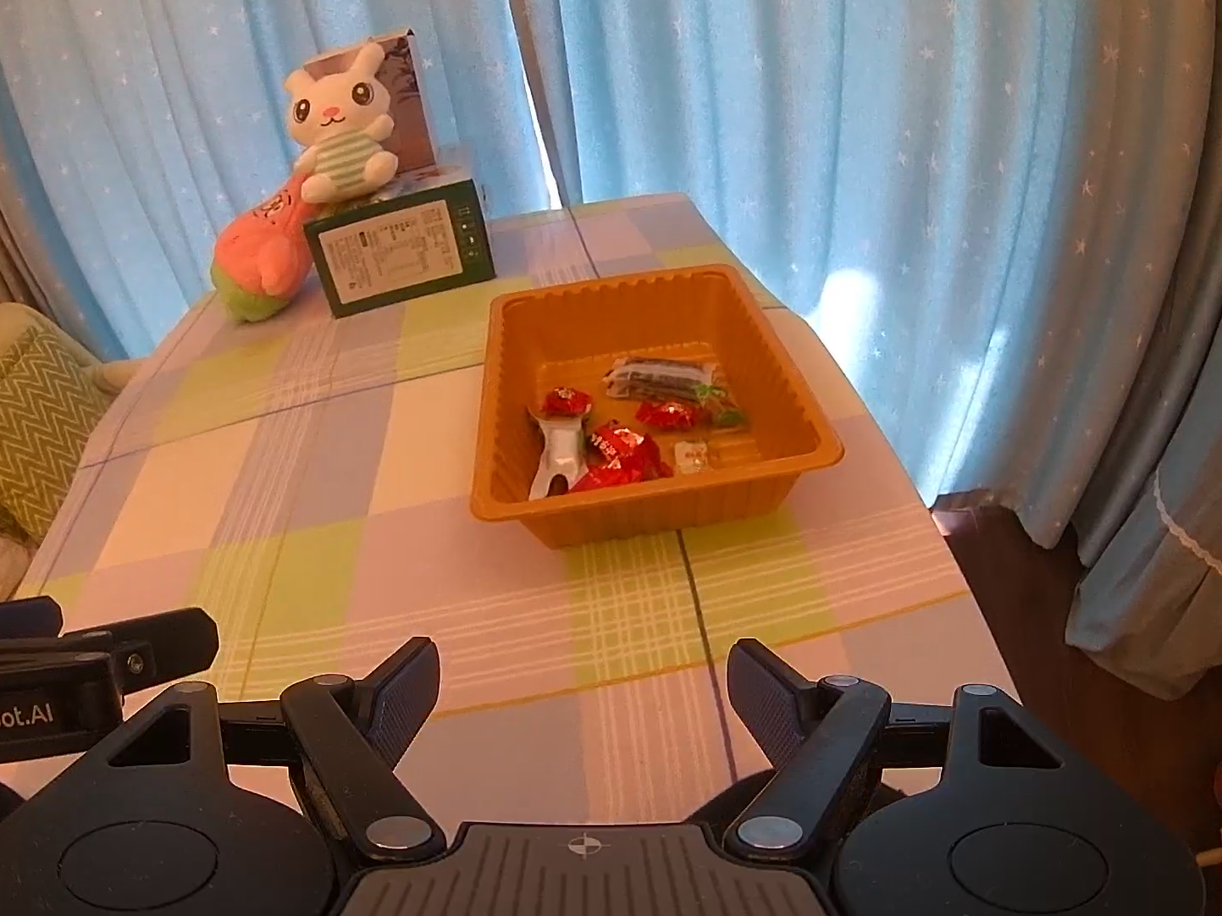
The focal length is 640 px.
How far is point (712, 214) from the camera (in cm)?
90.9
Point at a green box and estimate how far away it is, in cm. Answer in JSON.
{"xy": [413, 239], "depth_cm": 65.5}
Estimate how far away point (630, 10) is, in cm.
72.0
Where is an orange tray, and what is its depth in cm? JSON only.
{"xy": [550, 339], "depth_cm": 54.5}
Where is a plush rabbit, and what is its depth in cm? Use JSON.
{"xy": [338, 113], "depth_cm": 57.1}
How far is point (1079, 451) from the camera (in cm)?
99.4
